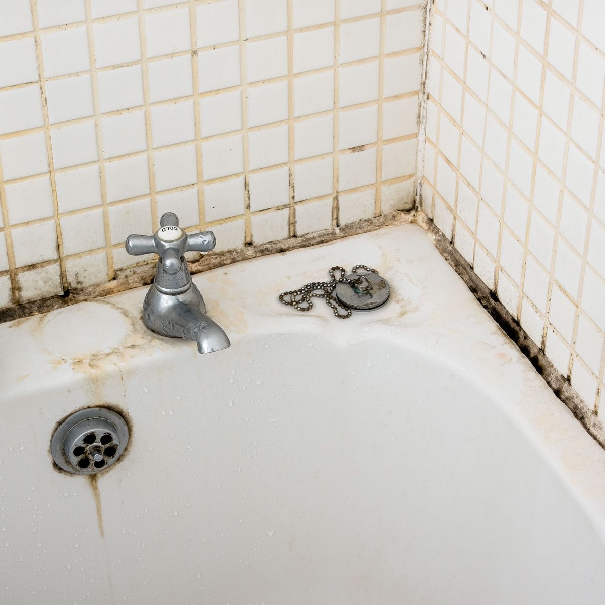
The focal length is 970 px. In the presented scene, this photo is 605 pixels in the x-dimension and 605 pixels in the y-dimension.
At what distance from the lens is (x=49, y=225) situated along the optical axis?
1.13 meters

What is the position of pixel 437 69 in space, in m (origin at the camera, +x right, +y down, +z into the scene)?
(0.17, -0.29, 1.20)

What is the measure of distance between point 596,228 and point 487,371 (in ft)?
0.77

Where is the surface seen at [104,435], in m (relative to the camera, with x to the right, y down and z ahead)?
(-0.23, 0.16, 1.15)

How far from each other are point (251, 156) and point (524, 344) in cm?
40

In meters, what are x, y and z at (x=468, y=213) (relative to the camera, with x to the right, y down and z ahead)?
(0.21, -0.11, 1.20)

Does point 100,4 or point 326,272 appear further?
point 326,272

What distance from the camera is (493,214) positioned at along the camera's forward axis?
1.15 meters

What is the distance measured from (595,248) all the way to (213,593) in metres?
0.70

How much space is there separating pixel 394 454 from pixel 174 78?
0.54 meters

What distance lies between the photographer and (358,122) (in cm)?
122

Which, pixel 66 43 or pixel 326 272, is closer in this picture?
pixel 66 43

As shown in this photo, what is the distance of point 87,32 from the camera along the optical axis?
103 cm

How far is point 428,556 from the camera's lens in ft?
4.08

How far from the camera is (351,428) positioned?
49.6 inches

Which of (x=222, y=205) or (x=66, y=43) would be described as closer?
(x=66, y=43)

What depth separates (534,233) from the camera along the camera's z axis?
1071 millimetres

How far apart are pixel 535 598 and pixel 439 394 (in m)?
0.25

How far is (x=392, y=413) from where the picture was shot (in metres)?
1.22

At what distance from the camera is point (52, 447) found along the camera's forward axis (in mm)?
1137

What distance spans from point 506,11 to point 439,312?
0.37 metres
